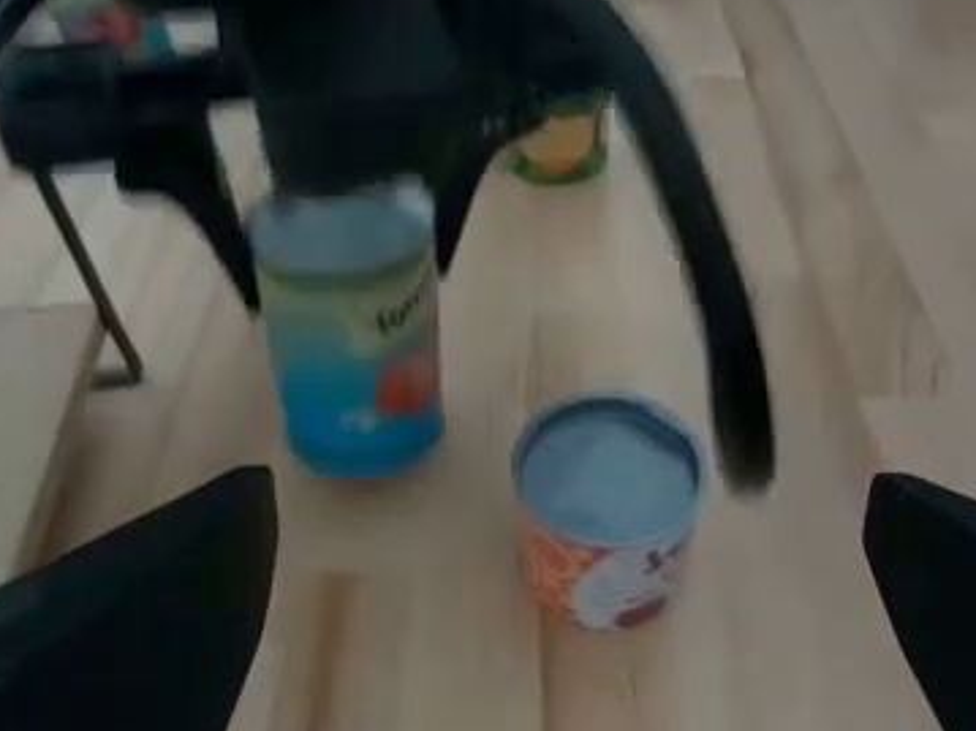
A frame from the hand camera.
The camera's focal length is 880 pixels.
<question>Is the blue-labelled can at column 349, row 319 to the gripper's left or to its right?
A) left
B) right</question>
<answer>A)</answer>
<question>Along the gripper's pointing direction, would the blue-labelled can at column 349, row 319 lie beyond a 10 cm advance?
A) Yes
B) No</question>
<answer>A)</answer>
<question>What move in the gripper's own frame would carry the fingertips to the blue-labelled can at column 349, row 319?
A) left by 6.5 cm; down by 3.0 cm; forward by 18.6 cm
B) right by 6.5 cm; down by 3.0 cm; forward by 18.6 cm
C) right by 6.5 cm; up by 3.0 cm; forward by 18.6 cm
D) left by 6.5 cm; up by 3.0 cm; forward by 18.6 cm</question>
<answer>A)</answer>
